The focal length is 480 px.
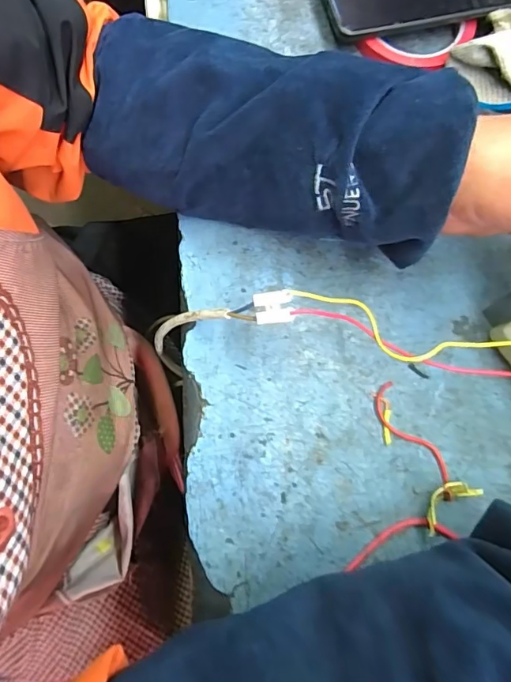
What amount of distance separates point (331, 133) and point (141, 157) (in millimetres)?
114

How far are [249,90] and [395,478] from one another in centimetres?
24.8

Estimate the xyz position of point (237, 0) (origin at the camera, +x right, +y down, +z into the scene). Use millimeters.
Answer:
(-14, -285, 355)

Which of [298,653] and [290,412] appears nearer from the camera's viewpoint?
[298,653]

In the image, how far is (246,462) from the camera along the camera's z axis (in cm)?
31.9

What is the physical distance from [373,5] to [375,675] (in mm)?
401

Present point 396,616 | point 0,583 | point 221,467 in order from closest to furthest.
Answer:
point 0,583, point 396,616, point 221,467

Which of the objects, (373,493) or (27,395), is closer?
(27,395)

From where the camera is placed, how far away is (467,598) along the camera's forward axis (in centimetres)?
22.9

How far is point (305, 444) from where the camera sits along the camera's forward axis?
32.6 centimetres

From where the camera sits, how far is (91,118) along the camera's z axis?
0.269m

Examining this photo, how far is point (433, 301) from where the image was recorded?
0.343 metres

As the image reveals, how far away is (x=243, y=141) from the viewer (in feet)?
0.817

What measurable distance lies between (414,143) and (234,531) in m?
0.239

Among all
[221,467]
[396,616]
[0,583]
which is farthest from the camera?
[221,467]

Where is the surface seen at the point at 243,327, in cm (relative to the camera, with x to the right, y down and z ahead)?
(-0.9, -1.3, 32.9)

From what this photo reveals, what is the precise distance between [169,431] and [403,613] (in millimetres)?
295

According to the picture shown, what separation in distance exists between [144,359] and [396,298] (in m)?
0.248

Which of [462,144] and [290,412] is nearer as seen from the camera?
[462,144]

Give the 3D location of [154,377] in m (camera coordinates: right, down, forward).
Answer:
(-0.100, 0.030, 0.480)

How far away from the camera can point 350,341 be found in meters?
0.335

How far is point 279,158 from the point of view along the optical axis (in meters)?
0.248

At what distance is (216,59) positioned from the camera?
0.834 feet
